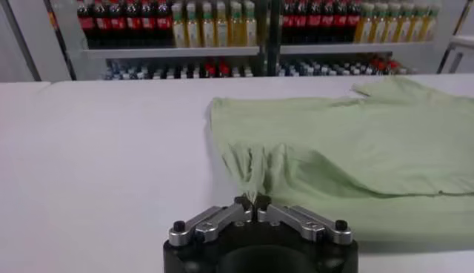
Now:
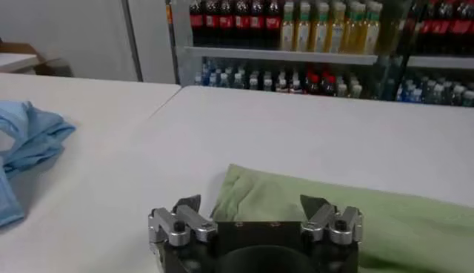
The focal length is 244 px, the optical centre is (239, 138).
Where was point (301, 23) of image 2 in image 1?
[190, 22]
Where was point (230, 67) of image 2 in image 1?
[134, 67]
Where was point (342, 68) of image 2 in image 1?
[236, 61]
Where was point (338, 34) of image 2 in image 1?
[224, 30]
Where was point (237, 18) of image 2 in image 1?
[128, 19]
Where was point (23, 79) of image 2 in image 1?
out of view
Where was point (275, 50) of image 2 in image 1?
[171, 48]
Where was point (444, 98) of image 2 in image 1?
hidden
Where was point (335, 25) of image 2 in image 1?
[219, 22]
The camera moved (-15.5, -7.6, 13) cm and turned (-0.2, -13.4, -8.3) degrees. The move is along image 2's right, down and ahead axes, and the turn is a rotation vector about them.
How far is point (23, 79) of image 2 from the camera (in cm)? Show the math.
In image 1: out of view, so can't triangulate
Depth ≈ 58.5 cm
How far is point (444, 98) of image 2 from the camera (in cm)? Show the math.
In image 1: hidden, so can't triangulate
Depth ≈ 111.9 cm
